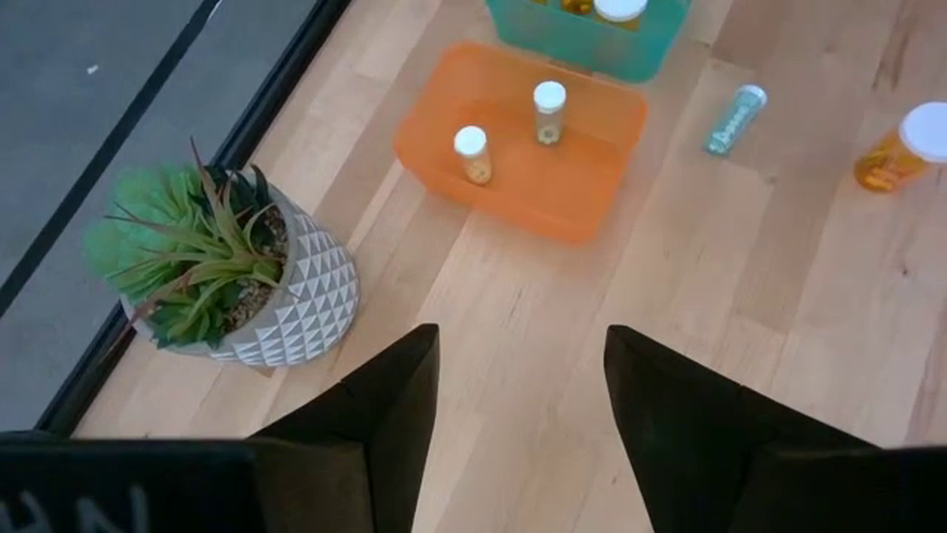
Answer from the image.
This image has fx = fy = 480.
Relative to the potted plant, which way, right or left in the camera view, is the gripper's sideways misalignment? Right
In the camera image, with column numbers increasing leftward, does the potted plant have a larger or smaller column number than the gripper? Larger
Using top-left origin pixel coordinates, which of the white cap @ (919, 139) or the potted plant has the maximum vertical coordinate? The potted plant
